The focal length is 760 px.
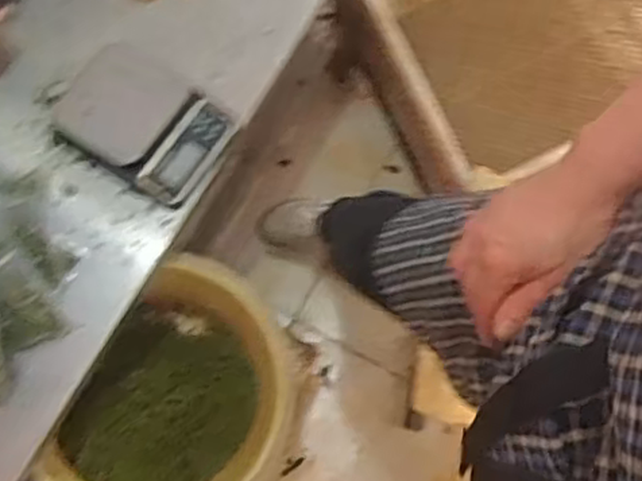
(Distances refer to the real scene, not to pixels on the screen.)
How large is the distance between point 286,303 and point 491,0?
71.0 centimetres

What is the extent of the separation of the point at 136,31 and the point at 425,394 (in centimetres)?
67.4

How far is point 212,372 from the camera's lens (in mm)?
1167

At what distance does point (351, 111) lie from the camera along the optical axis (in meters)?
1.617

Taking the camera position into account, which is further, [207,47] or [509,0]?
[509,0]

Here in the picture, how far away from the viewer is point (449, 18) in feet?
4.786

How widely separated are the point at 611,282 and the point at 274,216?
1.049 meters

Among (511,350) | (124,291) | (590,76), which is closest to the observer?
(511,350)

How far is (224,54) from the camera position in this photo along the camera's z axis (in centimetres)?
111.5

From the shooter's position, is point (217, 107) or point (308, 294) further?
point (308, 294)

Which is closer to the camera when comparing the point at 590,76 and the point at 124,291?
the point at 124,291

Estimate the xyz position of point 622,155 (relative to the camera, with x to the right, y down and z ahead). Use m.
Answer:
(0.179, -0.051, 0.454)

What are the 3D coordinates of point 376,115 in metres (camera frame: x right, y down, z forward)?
(0.120, -0.269, 1.620)

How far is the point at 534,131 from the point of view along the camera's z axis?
1.391 metres

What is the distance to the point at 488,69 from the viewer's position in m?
1.479

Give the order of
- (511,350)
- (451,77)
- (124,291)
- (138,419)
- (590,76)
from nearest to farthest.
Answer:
1. (511,350)
2. (124,291)
3. (138,419)
4. (590,76)
5. (451,77)

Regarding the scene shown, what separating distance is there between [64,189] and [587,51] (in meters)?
0.925

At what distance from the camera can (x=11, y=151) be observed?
3.368ft

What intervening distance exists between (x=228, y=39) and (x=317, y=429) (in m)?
0.707

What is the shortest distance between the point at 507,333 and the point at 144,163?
2.123 feet

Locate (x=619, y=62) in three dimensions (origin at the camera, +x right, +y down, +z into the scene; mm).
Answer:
(523, -313, 1337)

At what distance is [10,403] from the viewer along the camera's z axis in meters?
0.956

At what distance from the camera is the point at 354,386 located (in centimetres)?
140.7
